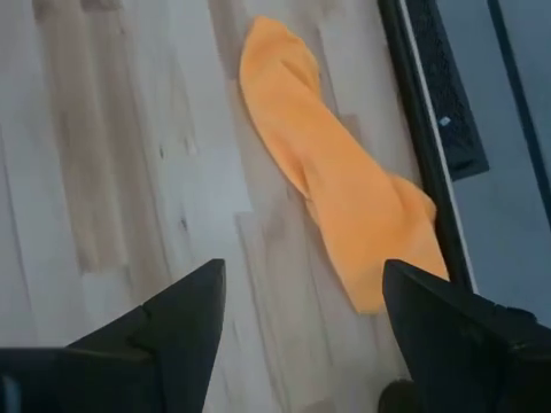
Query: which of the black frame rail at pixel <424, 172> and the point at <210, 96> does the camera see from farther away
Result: the black frame rail at pixel <424, 172>
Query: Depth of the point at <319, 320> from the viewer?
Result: around 407 millimetres
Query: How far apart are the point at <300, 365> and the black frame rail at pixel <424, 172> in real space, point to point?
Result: around 276 millimetres
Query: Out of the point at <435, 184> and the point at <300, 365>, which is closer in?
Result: the point at <300, 365>
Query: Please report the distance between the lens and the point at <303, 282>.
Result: around 407 millimetres
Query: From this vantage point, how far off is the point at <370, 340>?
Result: around 423 millimetres
